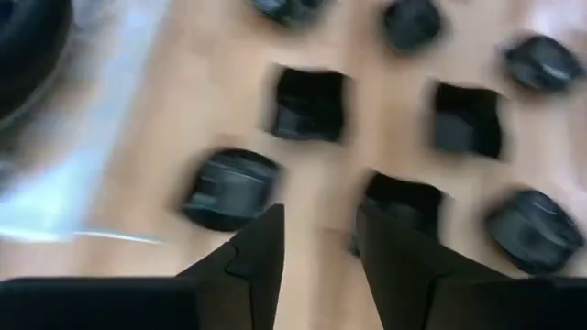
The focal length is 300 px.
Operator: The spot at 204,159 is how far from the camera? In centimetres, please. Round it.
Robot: 31
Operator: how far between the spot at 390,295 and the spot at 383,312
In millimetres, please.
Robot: 11
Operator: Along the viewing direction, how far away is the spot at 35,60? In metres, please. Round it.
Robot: 0.34
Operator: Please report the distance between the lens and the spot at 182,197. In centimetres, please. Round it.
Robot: 29
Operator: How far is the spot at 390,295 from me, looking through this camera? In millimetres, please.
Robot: 78
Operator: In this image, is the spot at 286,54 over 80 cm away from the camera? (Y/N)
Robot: N
